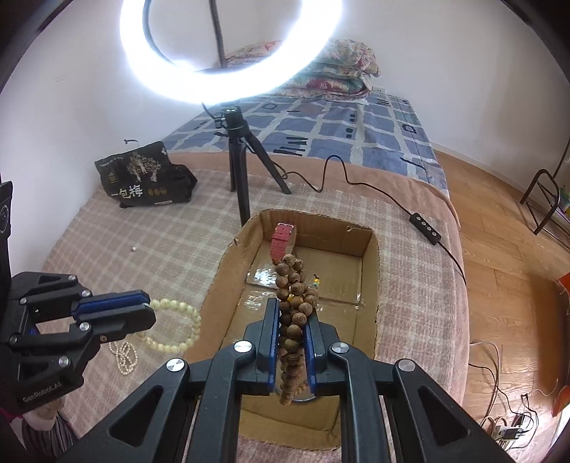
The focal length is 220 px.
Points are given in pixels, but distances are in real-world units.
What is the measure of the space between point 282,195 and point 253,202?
5.5 centimetres

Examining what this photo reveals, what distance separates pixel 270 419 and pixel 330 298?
16.8 centimetres

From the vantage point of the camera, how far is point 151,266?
1.060 ft

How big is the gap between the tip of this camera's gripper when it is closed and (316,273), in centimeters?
17.2

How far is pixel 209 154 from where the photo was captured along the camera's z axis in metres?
0.530

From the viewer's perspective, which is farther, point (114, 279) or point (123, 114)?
point (123, 114)

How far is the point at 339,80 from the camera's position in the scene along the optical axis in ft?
2.461

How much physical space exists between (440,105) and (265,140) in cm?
128.7

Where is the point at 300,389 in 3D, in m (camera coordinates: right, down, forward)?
(0.008, 0.083, 0.108)

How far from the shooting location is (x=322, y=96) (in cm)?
83.3

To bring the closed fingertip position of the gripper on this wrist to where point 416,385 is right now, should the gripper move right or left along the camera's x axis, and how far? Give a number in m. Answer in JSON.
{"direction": "right", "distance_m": 0.043}

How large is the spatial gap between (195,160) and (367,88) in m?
0.789

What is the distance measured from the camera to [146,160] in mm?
333

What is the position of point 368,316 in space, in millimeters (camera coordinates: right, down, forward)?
(90, 76, 221)

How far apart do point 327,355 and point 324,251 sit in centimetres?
24.8

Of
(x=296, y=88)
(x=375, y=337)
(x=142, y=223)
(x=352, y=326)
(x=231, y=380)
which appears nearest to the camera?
(x=231, y=380)

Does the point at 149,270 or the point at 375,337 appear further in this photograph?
the point at 149,270

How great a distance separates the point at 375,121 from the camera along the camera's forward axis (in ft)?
2.261

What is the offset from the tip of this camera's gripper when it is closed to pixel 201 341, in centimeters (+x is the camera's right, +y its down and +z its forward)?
(-9.2, 6.5, 7.9)

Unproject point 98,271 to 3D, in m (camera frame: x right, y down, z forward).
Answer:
(-0.380, 0.049, 0.320)

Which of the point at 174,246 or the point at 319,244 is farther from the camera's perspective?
the point at 174,246

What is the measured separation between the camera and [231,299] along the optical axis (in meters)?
0.262

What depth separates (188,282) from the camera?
0.999 ft

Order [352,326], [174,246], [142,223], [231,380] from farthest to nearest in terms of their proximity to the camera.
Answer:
1. [142,223]
2. [174,246]
3. [352,326]
4. [231,380]

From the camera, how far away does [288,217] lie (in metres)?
0.298

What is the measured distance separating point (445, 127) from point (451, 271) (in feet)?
4.631

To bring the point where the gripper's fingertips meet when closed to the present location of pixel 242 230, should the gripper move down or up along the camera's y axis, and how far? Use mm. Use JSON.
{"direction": "up", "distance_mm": 58}
